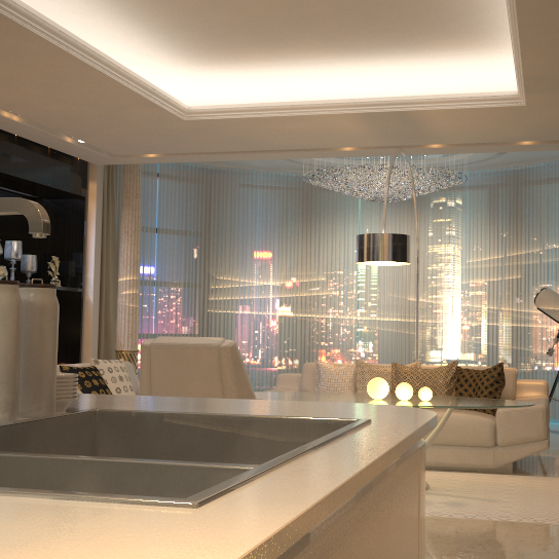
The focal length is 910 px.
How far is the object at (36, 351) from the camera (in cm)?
146.1
